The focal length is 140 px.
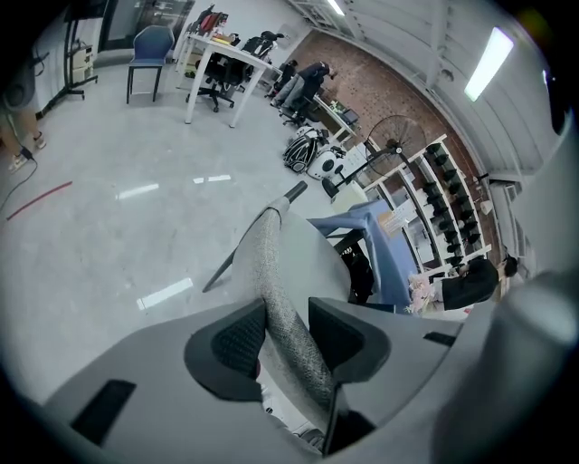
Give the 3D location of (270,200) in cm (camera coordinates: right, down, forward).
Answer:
(-13.6, -26.8, 112.1)

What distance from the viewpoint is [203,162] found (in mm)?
882

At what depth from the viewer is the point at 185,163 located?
79.2 cm

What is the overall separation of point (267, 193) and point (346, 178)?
131.7 centimetres

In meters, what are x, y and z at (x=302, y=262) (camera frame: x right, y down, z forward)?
(0.051, 0.099, 0.447)

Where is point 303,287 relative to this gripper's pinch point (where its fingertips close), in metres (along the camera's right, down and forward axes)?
(0.044, 0.121, 0.302)

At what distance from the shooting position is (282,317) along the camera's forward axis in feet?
0.32

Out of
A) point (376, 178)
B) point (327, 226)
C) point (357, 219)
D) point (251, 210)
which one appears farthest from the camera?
point (376, 178)

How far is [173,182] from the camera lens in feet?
2.29

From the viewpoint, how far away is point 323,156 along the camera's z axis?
1550mm

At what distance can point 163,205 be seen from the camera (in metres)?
0.62

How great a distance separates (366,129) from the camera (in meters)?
2.27

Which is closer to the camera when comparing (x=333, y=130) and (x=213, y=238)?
(x=213, y=238)

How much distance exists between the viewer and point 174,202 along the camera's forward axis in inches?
26.13

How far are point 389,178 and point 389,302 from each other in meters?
2.59

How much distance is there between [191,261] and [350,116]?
344.4 cm

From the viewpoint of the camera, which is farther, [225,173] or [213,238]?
[225,173]

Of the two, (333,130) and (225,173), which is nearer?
(225,173)

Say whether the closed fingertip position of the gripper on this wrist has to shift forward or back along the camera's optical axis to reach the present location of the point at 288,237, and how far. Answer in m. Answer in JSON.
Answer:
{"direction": "forward", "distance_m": 0.343}

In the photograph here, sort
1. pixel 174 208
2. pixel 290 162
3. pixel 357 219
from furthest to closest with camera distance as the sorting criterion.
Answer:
pixel 290 162 > pixel 174 208 > pixel 357 219

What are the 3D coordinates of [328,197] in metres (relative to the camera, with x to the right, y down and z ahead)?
(0.574, -0.490, 1.803)

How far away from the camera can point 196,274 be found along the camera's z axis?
0.60 metres

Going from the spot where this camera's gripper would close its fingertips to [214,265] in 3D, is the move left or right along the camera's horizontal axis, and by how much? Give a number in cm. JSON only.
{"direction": "left", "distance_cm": 39.8}

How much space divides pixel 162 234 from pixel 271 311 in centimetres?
80.3

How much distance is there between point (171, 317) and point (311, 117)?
324.9 cm

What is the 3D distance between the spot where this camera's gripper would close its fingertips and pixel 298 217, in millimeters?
438

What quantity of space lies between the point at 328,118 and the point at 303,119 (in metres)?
0.68
